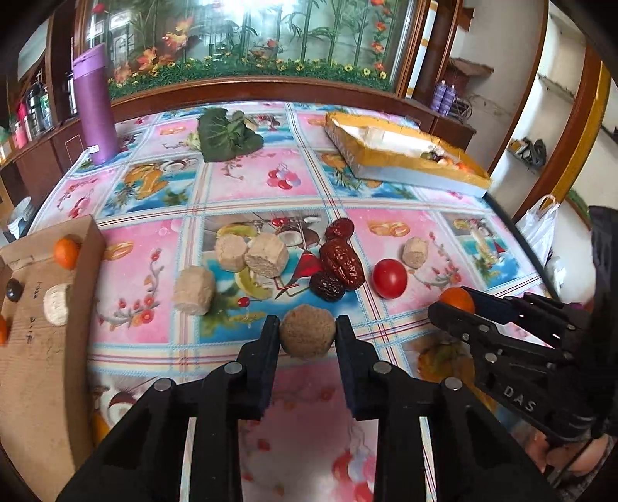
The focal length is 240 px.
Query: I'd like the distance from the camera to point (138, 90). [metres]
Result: 0.723 m
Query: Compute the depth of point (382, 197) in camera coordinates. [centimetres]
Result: 28.0 cm
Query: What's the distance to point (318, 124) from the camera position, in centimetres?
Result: 40.6 cm
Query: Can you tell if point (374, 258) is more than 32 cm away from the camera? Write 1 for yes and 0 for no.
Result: 0
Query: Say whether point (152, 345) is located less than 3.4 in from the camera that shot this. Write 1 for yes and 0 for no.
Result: 0
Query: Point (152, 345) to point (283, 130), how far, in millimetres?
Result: 384 mm
